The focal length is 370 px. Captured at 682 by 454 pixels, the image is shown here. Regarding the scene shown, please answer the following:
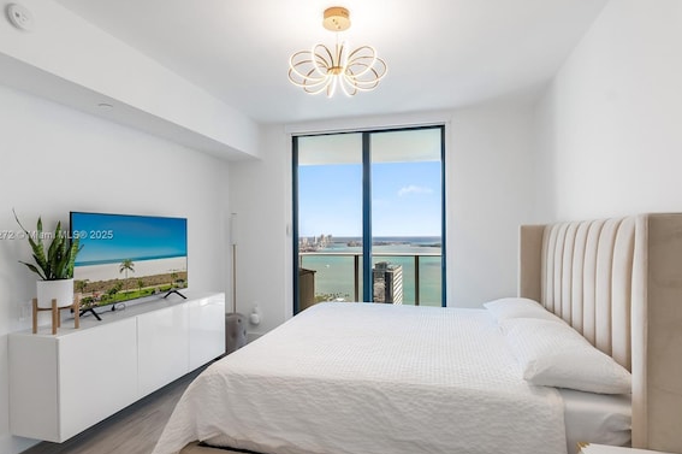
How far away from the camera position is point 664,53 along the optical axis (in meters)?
1.61

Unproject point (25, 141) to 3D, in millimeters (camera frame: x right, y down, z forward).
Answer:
(-1986, -536, 2391)

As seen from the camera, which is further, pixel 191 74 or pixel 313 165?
pixel 313 165

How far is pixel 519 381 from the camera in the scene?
62.4 inches

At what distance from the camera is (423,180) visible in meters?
4.26

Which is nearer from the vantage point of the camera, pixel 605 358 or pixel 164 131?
pixel 605 358

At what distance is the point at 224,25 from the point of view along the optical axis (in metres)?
2.36

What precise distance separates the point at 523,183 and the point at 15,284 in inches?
168

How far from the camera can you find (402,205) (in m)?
4.30

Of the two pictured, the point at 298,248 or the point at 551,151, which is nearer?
the point at 551,151

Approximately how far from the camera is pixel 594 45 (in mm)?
2338

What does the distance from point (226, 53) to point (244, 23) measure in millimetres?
463

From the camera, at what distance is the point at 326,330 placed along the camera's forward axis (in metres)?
2.46

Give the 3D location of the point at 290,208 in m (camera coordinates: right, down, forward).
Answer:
(-0.62, -0.22, 4.61)

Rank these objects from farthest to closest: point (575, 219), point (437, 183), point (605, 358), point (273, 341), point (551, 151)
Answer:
point (437, 183), point (551, 151), point (575, 219), point (273, 341), point (605, 358)

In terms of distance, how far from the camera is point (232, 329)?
13.6ft

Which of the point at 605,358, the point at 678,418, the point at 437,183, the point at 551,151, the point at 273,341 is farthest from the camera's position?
the point at 437,183

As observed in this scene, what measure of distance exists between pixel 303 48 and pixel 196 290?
2.69m

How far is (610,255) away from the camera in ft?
5.89

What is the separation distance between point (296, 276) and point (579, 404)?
11.5 ft

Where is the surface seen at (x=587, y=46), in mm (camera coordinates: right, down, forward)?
(1601, -1169, 2449)

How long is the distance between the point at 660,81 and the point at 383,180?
2.88 meters

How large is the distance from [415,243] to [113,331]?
3.03 m
